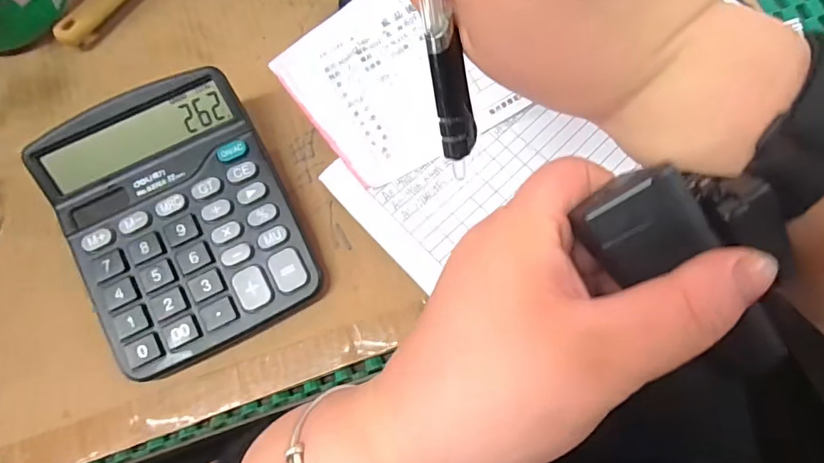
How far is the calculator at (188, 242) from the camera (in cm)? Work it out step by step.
Edges: (116, 97), (231, 343)
True span ≈ 15.1 cm
Apparent span = √((231 − 116)² + (343 − 97)²) = 272 px
Focal length ≈ 480 px
Distance = focal length × true span / apparent span = 480 × 15.1 / 272 = 26.6 cm
